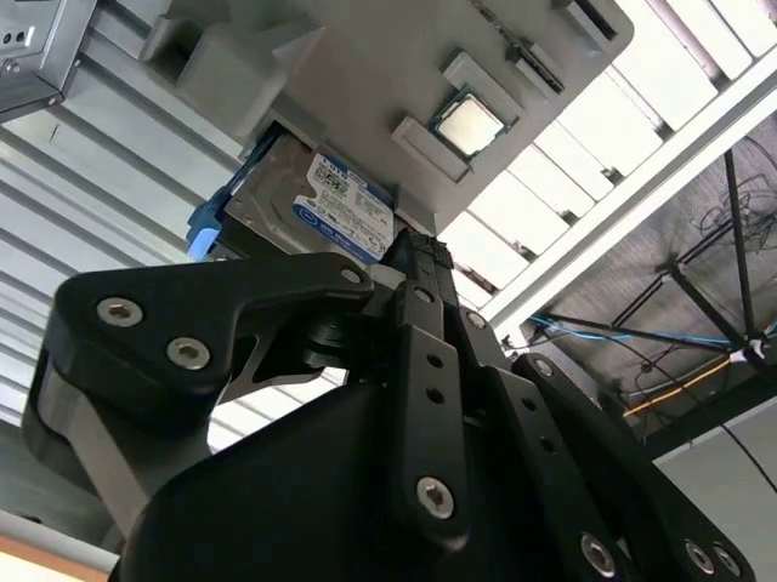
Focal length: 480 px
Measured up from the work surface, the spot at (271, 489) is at 0.286 m.
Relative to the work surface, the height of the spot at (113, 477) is 0.283 m.
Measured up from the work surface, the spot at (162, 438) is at 0.277 m.
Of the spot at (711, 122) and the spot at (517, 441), the spot at (517, 441) is higher.
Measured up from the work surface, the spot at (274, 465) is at 0.282 m.
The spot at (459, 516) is 0.287 m above the work surface.
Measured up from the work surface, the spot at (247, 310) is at 0.252 m.
